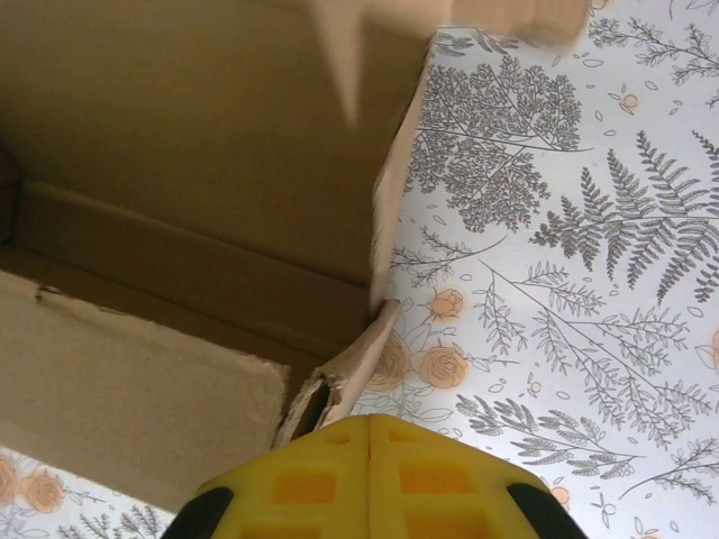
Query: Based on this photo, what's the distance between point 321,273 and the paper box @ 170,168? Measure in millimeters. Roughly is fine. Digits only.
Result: 108
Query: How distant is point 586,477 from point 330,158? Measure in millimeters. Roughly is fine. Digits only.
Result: 240
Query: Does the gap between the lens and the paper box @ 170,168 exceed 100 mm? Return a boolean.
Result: true
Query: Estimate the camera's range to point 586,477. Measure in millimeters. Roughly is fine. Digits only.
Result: 262
